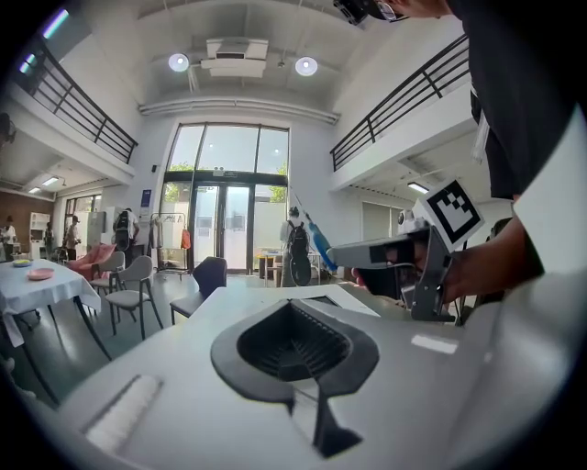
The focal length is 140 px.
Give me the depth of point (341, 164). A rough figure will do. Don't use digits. three hundred sixty-nine centimetres
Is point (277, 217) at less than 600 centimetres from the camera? yes
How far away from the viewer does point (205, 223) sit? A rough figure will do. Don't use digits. three hundred thirty-five centimetres
